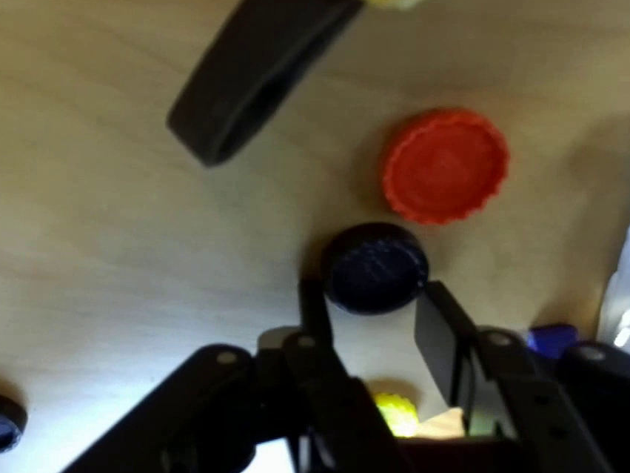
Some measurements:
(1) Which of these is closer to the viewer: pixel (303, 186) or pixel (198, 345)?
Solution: In this photo, of pixel (303, 186) and pixel (198, 345), the one closer to the camera is pixel (303, 186).
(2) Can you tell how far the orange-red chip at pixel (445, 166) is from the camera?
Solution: The distance from the camera to the orange-red chip at pixel (445, 166) is 6 in.
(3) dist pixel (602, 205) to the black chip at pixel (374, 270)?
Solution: A string stretched from pixel (602, 205) to the black chip at pixel (374, 270) would measure 3 in.
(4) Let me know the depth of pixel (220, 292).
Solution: From the lens, pixel (220, 292) is about 7 in away.
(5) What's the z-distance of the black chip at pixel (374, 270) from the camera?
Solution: The black chip at pixel (374, 270) has a depth from the camera of 6 in.
